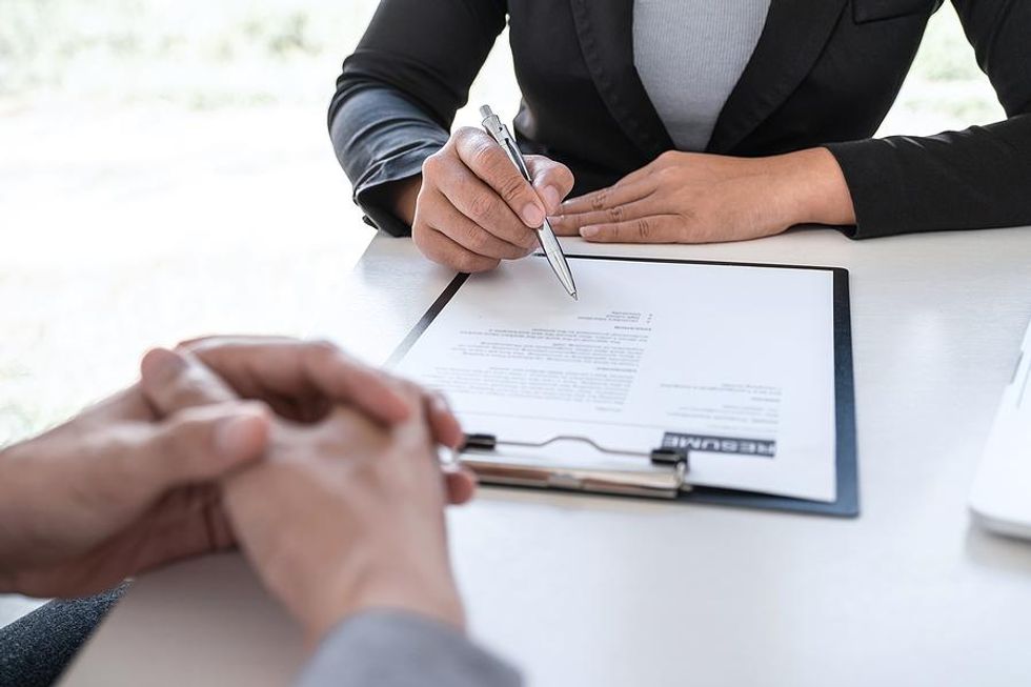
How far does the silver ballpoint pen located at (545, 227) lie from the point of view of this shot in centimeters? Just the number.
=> 108.3
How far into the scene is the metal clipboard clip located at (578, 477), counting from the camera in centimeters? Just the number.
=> 85.7
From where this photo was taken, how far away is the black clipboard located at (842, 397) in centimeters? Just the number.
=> 93.1
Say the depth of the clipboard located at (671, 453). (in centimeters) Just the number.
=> 86.5
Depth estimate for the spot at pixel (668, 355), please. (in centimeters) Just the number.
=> 98.2
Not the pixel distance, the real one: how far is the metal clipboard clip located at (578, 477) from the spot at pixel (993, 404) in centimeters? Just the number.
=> 23.6
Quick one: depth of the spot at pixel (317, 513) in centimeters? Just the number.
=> 75.0
